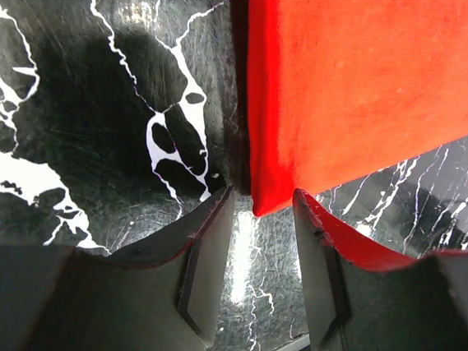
Is the red cloth near (384, 58) sitting left or right of the fingertips? Reply in plain English.
Aligning the TCP with the red cloth near (384, 58) requires a shift to the right.

How far does the hand have to reach forward to get level with the red cloth near (384, 58)? Use meters. Reply in plain English.
The forward distance from the fingertips along the gripper's pointing direction to the red cloth near (384, 58) is 0.056 meters.

